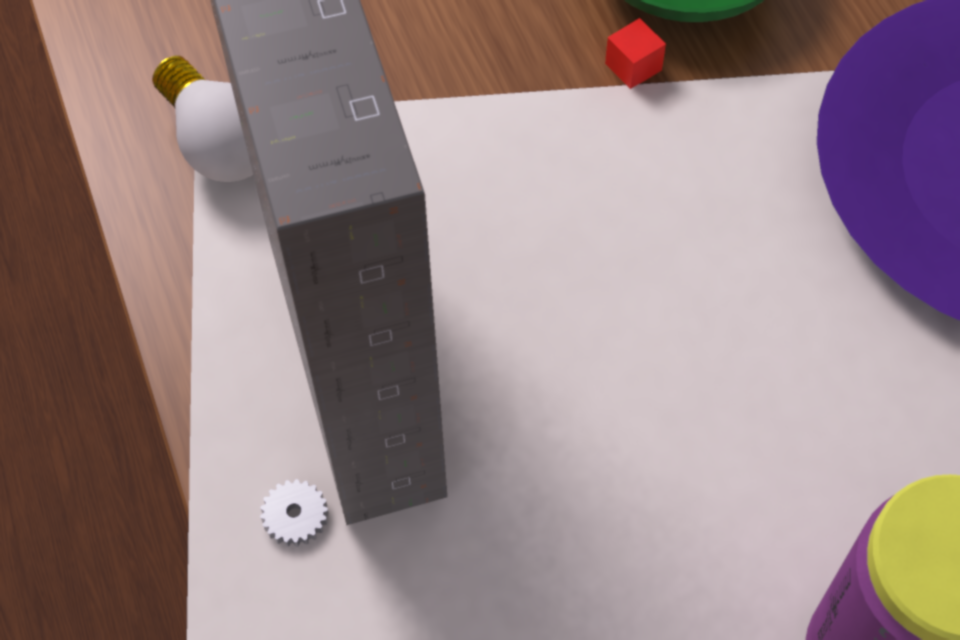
**Depth reading at the bulb at (204,121)?**
About 85.9 centimeters

**how much further is the cube at (635,53) than the gear at (299,524) from the cam**
About 12.8 centimeters

**Camera-wise, the box at (344,240) or point (887,254), which is closer?**
The box at (344,240)

**point (555,257) or point (263,144) nearer to camera**
Point (263,144)

